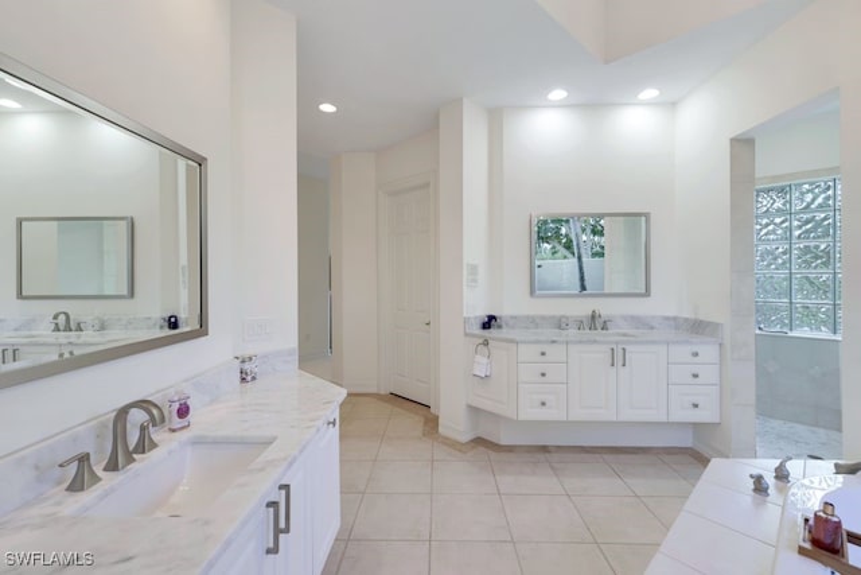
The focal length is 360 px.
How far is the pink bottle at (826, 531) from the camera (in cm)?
74.0
